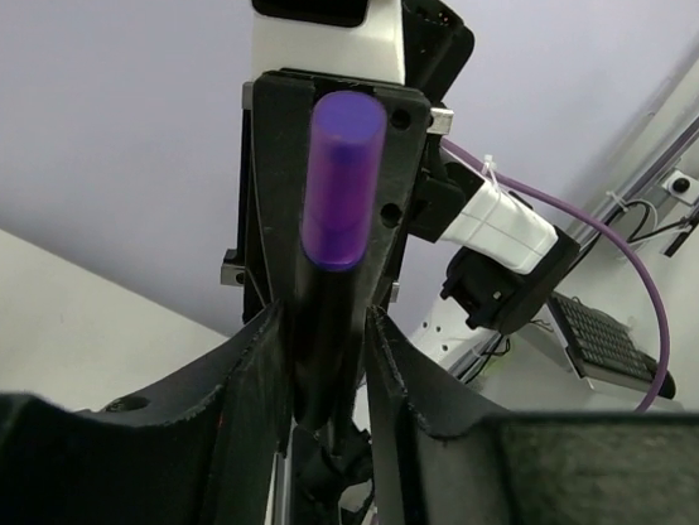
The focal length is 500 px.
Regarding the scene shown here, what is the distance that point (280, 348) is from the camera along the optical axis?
0.458ft

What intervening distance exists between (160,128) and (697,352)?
1.238 m

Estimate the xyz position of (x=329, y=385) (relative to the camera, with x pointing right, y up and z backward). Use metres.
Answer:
(-0.006, -0.036, -0.145)

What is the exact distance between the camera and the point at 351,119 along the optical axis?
0.093m

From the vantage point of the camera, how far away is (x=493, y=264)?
0.522 metres

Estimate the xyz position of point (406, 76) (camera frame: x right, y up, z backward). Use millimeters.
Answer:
(29, 95, -252)

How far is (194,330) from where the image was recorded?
80.3cm

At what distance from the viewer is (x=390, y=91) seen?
0.173m

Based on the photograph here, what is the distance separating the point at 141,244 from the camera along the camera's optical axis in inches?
31.66

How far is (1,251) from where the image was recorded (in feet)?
2.250

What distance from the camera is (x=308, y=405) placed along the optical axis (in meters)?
0.148

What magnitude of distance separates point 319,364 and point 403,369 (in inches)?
1.88

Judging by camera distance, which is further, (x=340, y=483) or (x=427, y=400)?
(x=340, y=483)

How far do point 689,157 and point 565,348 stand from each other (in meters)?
0.445

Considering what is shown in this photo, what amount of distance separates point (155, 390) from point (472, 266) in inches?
18.99

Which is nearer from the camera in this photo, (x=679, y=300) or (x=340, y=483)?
(x=340, y=483)

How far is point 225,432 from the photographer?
8.4 centimetres

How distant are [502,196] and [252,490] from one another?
34.0 centimetres

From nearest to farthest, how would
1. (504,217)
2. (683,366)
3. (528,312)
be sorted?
(504,217) → (528,312) → (683,366)

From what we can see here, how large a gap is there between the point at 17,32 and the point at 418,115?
2.381 feet

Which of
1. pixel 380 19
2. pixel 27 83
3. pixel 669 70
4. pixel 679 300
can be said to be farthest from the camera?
pixel 679 300

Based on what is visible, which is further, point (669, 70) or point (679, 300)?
point (679, 300)

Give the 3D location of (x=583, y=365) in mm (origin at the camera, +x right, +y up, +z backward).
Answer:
(341, -150, -721)
